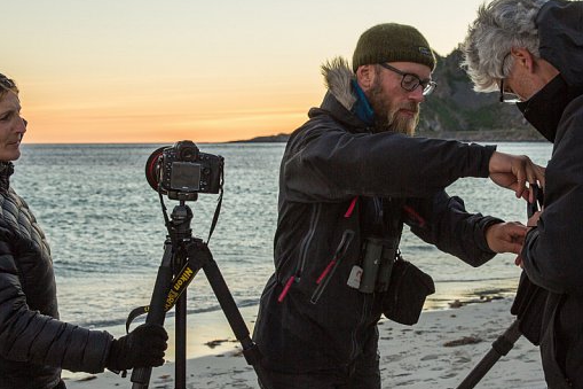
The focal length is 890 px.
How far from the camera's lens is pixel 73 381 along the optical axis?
10188 mm

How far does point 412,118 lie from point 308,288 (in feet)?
2.65

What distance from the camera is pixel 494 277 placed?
18.7 meters

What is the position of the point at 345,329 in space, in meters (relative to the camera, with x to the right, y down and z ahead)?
(0.20, 0.51, 3.33)

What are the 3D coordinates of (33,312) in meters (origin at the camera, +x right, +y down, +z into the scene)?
(-0.90, 0.41, 3.19)

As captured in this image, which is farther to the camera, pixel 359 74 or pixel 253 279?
pixel 253 279

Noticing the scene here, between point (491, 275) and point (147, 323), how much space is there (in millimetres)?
16458

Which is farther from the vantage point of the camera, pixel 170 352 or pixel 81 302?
pixel 81 302

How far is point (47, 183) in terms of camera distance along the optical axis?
245ft

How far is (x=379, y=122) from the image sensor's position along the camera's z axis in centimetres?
347

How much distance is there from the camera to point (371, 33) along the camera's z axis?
11.3ft

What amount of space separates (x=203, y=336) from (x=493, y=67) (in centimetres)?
1059

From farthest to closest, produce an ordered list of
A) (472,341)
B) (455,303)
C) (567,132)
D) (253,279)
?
(253,279) → (455,303) → (472,341) → (567,132)

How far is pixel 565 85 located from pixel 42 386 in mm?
2186

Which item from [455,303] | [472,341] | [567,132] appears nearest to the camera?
[567,132]

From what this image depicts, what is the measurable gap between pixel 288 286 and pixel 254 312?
38.4 ft

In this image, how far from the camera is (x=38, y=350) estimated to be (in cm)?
315

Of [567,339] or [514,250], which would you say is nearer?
[567,339]

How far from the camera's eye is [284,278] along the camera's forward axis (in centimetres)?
336

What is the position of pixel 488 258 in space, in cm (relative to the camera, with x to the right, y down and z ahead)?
(82, 27, 366)

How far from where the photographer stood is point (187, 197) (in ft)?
10.3

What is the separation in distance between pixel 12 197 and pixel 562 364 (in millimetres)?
2153

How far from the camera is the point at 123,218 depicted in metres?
39.7
